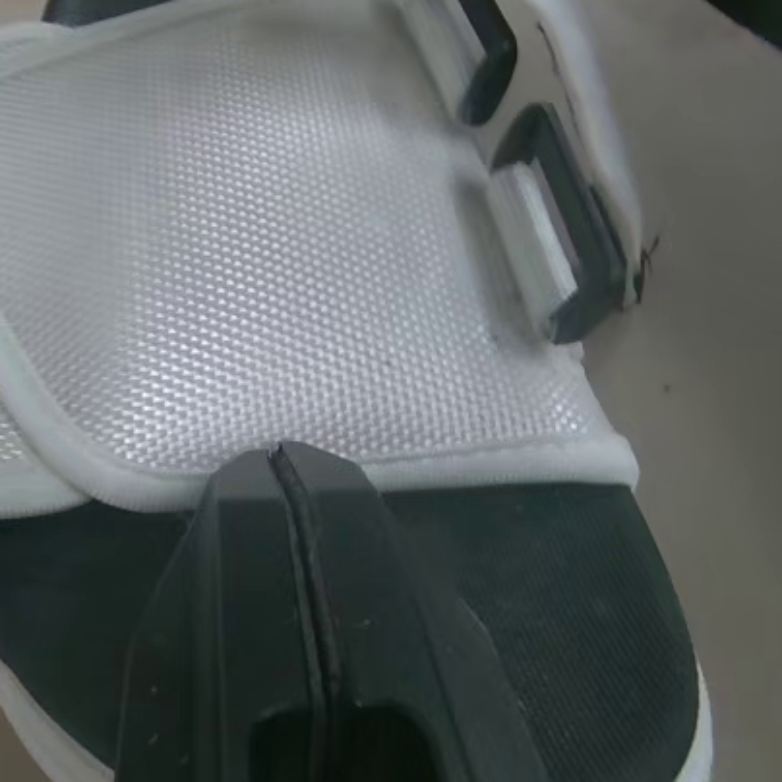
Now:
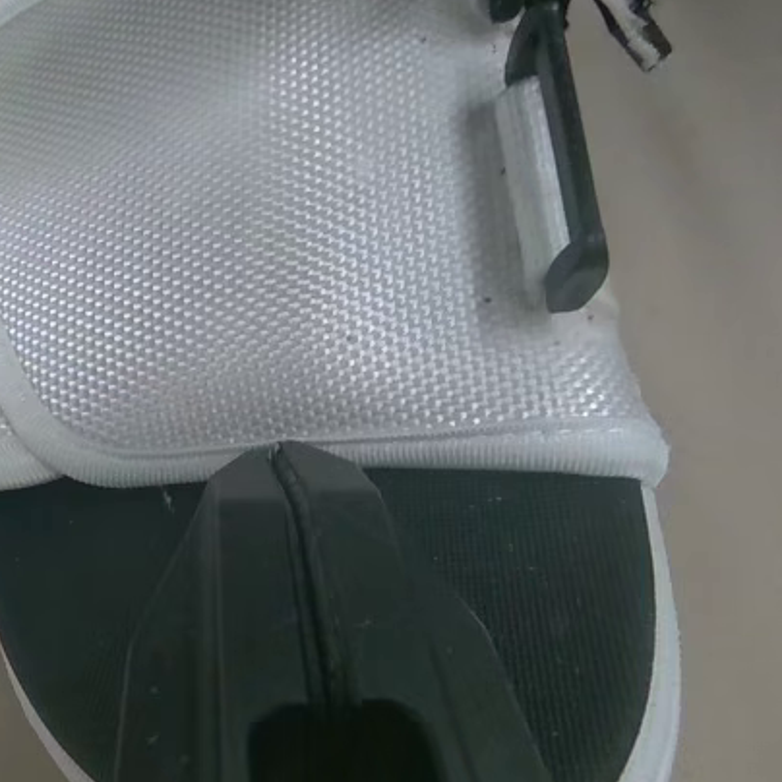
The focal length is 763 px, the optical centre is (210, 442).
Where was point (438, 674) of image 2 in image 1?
on the gripper
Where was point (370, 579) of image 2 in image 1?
on the gripper
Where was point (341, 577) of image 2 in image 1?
on the gripper
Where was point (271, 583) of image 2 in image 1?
on the gripper
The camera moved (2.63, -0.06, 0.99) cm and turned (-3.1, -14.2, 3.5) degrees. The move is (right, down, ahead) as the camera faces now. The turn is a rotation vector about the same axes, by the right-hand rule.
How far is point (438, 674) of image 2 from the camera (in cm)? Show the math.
Same point in image 1: it moves with the camera, so can't triangulate
Estimated depth ≈ 5.8 cm
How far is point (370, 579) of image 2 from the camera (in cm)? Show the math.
Same point in image 1: it moves with the camera, so can't triangulate
Estimated depth ≈ 6.4 cm
